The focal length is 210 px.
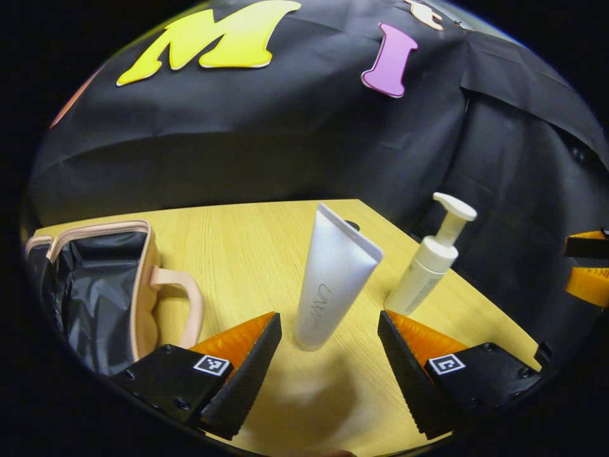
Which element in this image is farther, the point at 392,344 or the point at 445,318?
the point at 445,318

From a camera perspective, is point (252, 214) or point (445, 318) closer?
point (445, 318)

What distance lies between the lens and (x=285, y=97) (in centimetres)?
33.0

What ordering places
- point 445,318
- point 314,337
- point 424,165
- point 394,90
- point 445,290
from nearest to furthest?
point 314,337, point 445,318, point 445,290, point 394,90, point 424,165

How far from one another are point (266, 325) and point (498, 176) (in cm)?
81.2

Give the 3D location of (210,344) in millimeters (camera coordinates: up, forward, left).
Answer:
(-71, 84, 55)

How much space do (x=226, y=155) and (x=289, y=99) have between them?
185 mm

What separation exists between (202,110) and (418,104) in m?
0.577

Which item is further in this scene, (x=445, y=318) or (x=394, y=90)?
(x=394, y=90)

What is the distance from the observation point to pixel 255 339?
0.097 meters

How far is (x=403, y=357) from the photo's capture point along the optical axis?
0.073m

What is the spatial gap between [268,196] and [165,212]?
9.81 inches

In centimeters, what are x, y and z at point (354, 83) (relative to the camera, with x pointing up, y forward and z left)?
(39.2, 34.8, -9.9)

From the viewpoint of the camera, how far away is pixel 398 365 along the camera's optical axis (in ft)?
0.250

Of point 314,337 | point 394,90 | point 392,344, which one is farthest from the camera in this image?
point 394,90

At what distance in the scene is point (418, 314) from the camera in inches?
9.60

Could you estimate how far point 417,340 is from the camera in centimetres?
8.1

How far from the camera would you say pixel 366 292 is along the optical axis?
27.5 centimetres

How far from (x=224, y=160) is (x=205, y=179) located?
0.062 m

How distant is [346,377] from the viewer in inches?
6.04

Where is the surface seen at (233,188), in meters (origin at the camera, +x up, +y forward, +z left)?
(0.098, 0.420, 0.160)

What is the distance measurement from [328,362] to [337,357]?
13 mm

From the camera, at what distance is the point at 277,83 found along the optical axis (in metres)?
0.305
